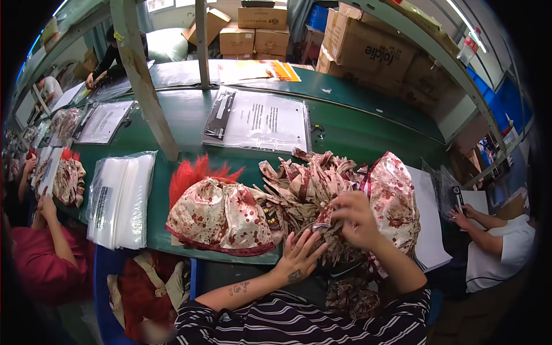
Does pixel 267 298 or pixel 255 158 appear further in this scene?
pixel 255 158

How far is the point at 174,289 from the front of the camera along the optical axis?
0.493 meters

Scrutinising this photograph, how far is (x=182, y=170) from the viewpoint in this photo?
1.577 feet

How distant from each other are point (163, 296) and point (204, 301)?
1.125 feet

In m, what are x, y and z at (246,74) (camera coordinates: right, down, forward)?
(-0.131, -0.546, 0.831)

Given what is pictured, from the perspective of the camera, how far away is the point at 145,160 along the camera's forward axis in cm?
50.1

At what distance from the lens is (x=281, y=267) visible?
0.409 m

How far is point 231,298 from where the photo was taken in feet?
1.191

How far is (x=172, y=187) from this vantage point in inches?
16.80

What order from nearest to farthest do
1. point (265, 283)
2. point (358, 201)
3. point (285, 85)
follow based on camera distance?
point (358, 201), point (265, 283), point (285, 85)

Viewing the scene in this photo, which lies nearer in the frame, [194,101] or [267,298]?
[267,298]

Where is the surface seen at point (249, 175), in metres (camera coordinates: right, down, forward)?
(-0.072, -0.004, 0.581)

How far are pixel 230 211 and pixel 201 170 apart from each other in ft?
0.497

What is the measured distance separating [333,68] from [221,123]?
0.890 metres

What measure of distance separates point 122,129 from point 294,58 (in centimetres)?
236.0

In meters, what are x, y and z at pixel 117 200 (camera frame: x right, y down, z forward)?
(-0.514, 0.079, 0.422)

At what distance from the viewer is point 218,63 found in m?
0.848

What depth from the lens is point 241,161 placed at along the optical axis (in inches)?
23.69

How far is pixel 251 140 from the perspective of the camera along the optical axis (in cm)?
63.5

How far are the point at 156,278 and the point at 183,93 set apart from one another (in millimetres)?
911

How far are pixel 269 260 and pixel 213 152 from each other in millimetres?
423

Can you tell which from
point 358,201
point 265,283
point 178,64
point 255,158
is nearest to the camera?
point 358,201

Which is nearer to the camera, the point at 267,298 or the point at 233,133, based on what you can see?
the point at 267,298
